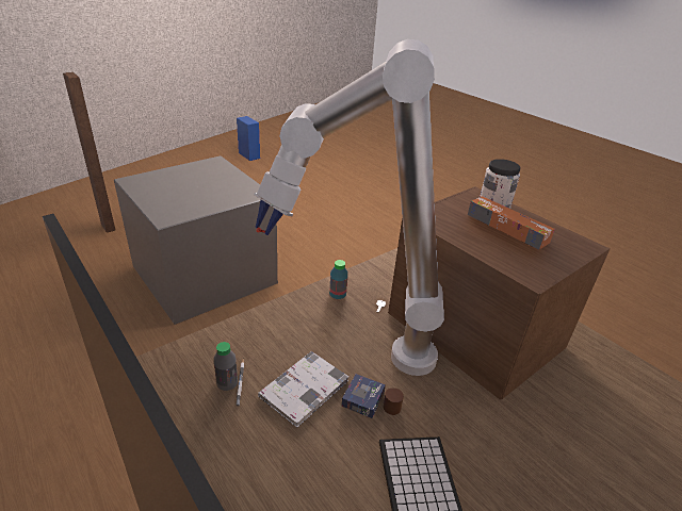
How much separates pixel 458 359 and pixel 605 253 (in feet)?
1.369

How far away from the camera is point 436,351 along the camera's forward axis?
3.964ft

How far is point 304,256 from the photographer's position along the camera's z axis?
287.8cm

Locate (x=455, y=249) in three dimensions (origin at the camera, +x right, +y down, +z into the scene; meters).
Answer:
(0.258, -0.013, 1.096)

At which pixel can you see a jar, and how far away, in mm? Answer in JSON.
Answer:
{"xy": [501, 181], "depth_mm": 1178}

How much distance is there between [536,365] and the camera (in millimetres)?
1193

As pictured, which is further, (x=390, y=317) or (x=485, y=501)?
(x=390, y=317)

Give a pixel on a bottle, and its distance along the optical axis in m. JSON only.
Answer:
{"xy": [338, 280], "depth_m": 1.373}

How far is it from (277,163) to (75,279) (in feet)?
1.476

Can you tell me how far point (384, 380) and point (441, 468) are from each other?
0.255 meters

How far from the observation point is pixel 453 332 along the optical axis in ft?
3.901

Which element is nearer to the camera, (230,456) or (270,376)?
(230,456)

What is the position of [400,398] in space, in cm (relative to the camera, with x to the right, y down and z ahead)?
(13.0, 31.6, 106.9)

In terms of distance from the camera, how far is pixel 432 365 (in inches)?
46.46

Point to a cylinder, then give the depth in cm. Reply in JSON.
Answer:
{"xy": [393, 401], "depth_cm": 106.1}

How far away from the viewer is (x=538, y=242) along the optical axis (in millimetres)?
1093

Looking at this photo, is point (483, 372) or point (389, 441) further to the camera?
point (483, 372)

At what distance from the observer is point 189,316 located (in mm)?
2354

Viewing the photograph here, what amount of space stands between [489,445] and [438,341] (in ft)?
0.937

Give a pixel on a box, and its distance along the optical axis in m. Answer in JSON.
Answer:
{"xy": [510, 223], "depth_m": 1.130}

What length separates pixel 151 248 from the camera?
2201mm
